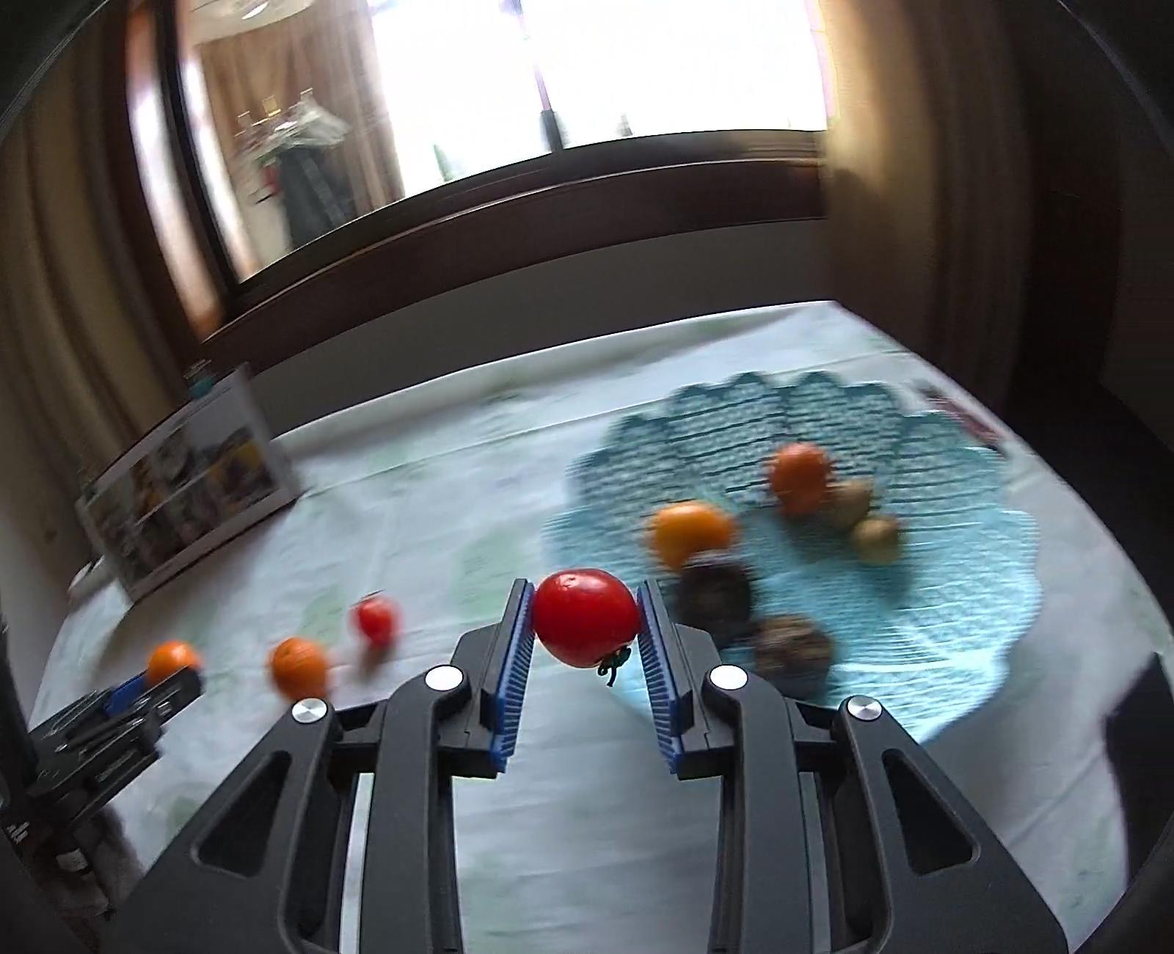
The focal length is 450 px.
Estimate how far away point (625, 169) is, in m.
0.647
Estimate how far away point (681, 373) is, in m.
0.380
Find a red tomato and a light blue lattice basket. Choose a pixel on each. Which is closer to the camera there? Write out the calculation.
Red tomato: at (585, 614), depth ~ 10.6 cm
Light blue lattice basket: at (923, 630), depth ~ 14.9 cm
Comparison: 10.6 < 14.9
Answer: red tomato
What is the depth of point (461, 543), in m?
0.282
